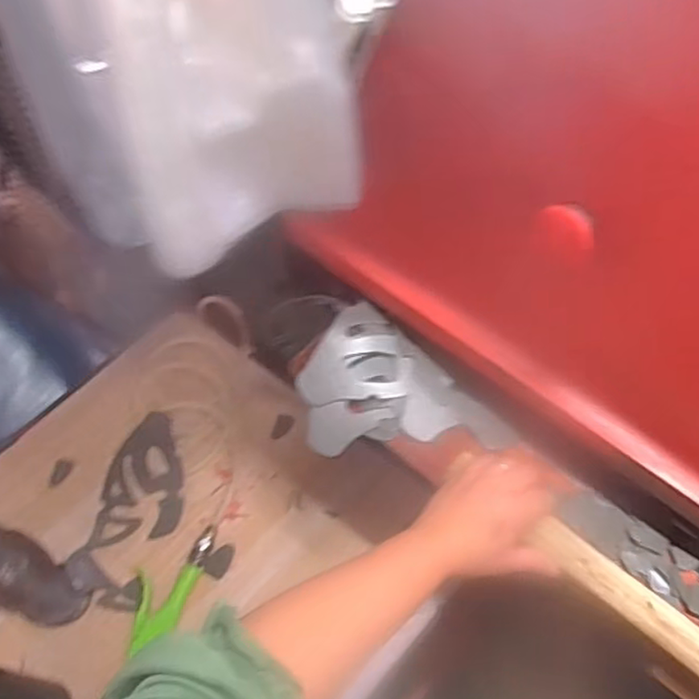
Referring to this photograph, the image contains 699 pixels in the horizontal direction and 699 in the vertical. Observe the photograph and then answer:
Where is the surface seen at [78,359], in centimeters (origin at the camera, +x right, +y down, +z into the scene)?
(-52.3, 4.6, 137.4)

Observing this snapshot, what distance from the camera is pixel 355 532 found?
0.814 m

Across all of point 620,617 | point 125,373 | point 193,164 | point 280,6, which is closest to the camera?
point 280,6

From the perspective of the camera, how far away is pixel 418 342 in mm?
630

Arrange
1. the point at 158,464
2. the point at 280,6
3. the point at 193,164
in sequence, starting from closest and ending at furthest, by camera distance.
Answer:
the point at 280,6, the point at 193,164, the point at 158,464

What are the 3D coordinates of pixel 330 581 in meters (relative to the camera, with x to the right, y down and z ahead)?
(-0.013, 0.165, 0.430)

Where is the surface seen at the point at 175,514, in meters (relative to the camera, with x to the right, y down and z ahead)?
(-0.226, 0.229, 0.860)

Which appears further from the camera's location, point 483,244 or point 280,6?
point 483,244

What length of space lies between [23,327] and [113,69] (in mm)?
1160

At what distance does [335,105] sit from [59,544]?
27.23 inches

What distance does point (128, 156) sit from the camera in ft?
1.239

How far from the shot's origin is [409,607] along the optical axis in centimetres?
44.4

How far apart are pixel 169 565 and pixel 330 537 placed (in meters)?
0.206

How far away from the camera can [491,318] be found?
55.7cm

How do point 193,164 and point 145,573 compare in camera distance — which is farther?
point 145,573

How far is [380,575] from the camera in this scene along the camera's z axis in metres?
0.446

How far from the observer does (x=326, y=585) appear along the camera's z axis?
42.7 cm

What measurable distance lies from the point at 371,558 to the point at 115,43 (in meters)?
0.329

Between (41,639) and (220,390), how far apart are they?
389mm

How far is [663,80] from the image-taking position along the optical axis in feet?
1.653

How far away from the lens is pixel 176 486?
879 mm

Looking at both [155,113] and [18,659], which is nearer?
[155,113]

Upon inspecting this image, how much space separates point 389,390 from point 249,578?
0.333 metres
